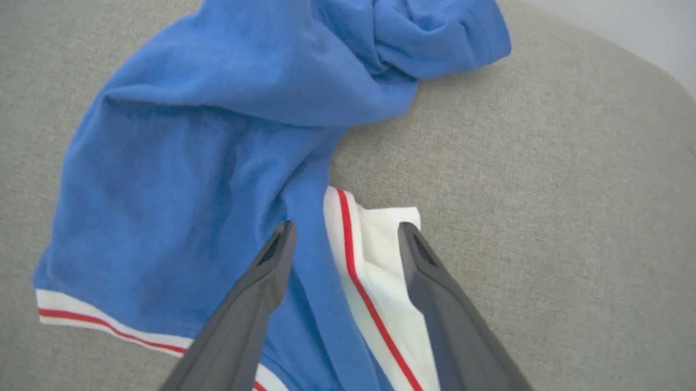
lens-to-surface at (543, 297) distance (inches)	7.3
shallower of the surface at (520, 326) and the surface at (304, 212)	surface at (304, 212)
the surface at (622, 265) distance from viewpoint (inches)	8.0
